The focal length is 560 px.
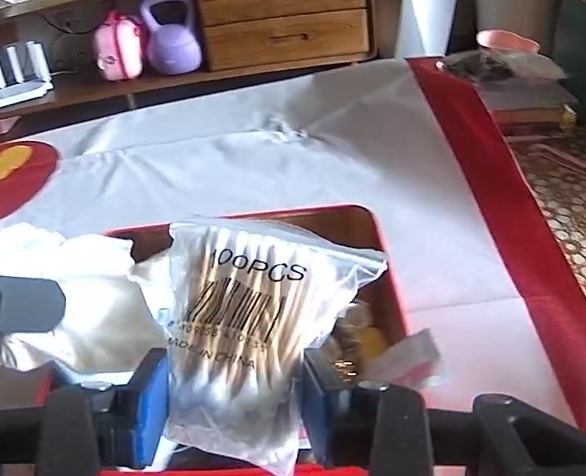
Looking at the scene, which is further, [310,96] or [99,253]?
[310,96]

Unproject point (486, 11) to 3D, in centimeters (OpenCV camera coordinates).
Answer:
(65.2, -73.8, 168.7)

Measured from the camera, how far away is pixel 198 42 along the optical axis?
1689mm

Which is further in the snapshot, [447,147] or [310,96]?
[310,96]

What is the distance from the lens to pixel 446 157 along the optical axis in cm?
47.8

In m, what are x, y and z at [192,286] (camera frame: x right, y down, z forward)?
(-0.028, 0.014, 0.156)

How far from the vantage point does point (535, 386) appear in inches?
12.03

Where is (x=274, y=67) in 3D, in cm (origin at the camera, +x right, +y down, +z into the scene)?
(-5.4, -53.4, 172.2)

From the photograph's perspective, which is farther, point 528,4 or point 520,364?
point 528,4

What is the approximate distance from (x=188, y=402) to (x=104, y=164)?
0.490 metres

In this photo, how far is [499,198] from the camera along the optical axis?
1.431 ft

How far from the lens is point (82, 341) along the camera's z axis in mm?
163

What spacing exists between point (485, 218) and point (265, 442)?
13.50 inches

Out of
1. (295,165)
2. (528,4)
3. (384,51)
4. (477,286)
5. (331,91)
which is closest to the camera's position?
(477,286)

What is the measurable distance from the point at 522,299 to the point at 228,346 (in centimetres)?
28.2

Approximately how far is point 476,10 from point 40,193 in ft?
5.469

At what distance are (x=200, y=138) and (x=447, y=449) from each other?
54.8cm

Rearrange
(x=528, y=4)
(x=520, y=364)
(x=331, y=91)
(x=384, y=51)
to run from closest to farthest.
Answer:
(x=520, y=364), (x=331, y=91), (x=528, y=4), (x=384, y=51)

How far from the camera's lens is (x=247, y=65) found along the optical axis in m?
1.711

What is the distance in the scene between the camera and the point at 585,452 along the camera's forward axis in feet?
0.234

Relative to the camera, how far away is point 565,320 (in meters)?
0.340

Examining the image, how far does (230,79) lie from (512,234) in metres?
1.551

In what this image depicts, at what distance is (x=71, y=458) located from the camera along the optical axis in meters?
0.067
